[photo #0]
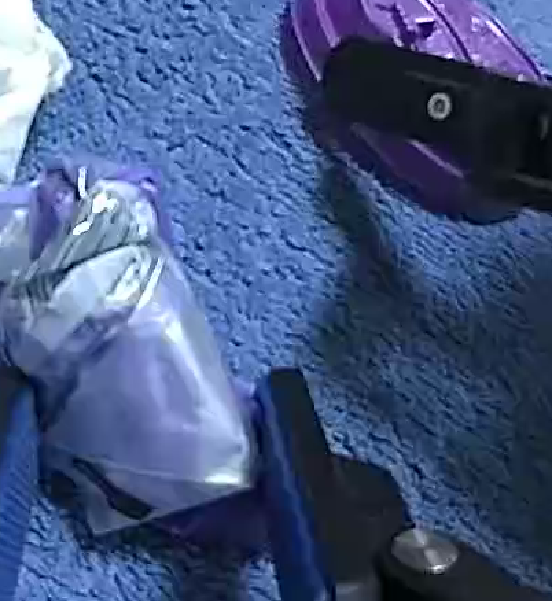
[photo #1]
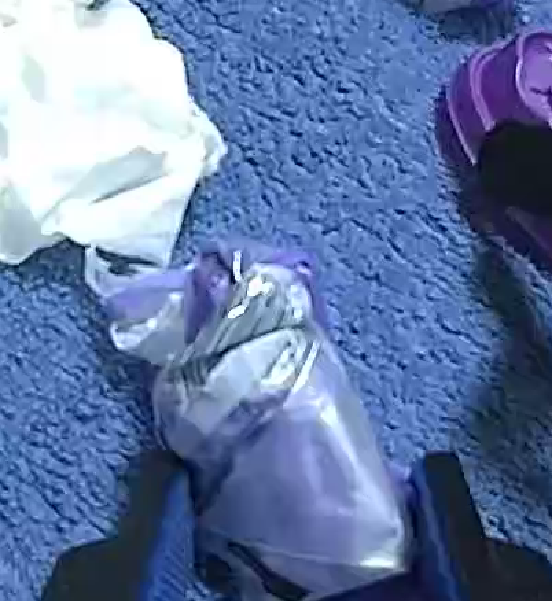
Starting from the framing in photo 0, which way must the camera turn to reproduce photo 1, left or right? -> left
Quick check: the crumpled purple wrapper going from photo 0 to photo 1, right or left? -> right
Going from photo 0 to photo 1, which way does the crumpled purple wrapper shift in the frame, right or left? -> right
